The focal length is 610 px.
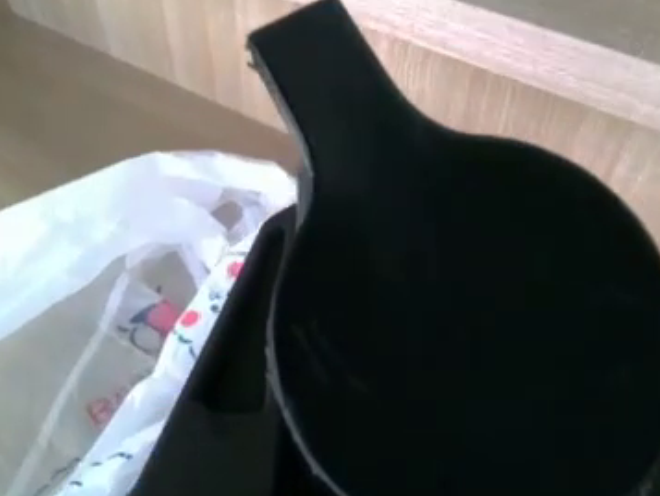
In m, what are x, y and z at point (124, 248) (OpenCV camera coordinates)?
(-0.140, 0.001, 0.412)

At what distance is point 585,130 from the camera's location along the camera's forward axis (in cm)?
42.6

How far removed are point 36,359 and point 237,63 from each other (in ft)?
1.177

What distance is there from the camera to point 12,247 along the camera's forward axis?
35.5 cm

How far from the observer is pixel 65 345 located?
0.426 metres

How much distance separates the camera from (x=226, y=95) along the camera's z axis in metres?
0.664

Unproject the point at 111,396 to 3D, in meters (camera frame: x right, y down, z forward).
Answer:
(-0.147, 0.100, 0.403)

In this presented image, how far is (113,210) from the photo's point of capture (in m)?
0.382

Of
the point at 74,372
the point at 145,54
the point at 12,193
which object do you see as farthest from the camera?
the point at 145,54

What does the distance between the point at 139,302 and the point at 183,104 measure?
0.300 m

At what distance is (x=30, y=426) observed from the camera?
384mm

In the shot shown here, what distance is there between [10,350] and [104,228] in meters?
0.118

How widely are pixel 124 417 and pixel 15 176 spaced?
0.349 metres

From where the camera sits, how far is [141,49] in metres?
0.712

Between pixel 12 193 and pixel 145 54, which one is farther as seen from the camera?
pixel 145 54

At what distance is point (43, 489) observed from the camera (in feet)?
1.173

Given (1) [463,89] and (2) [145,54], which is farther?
(2) [145,54]

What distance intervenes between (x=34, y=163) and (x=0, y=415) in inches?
11.28

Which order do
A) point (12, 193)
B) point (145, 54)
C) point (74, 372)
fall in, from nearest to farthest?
point (74, 372)
point (12, 193)
point (145, 54)

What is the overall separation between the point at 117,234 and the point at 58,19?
0.526 m

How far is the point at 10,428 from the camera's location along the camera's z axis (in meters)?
0.380

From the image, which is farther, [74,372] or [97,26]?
[97,26]

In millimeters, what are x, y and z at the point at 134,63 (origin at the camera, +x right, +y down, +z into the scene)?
(-237, -223, 731)
